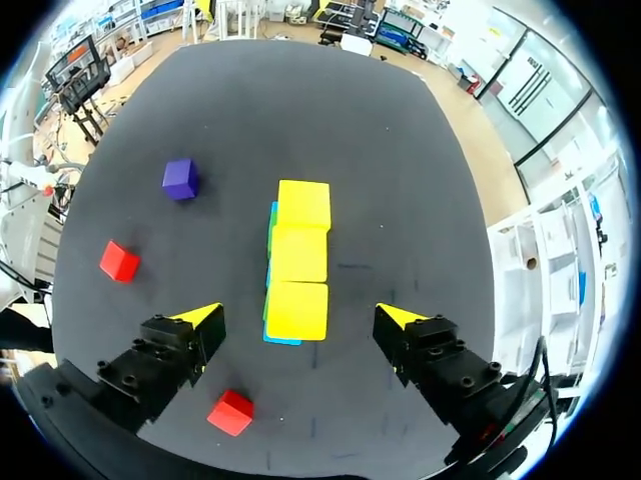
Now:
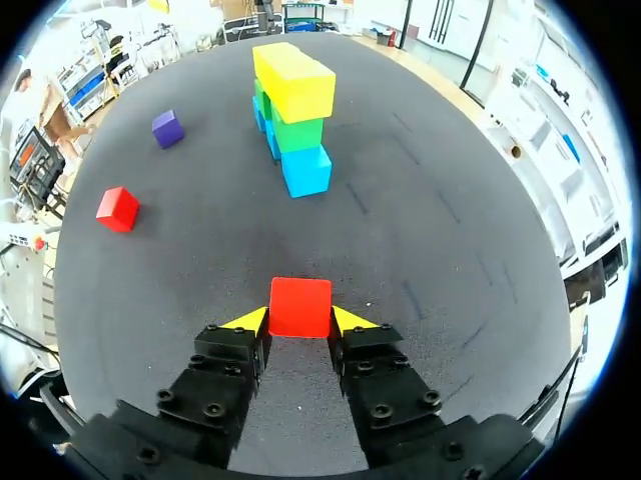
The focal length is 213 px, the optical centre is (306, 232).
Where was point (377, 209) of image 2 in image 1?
[326, 367]
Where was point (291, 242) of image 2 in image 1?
[250, 368]
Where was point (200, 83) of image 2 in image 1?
[243, 102]
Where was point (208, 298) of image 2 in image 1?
hidden
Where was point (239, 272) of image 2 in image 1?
[208, 370]
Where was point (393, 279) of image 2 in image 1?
[307, 413]
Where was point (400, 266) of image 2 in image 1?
[317, 408]
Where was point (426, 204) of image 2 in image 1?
[371, 372]
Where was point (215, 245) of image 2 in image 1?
hidden
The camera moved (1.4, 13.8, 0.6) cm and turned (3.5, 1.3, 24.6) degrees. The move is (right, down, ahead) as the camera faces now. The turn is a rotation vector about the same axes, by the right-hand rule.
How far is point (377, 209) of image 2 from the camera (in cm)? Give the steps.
Same point in image 1: (326, 367)
Lens distortion: too large to triangulate
Depth by eye ≈ 15.8 cm
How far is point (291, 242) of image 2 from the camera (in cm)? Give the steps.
Same point in image 1: (250, 368)
Lens distortion: too large to triangulate
Depth by eye ≈ 14.5 cm
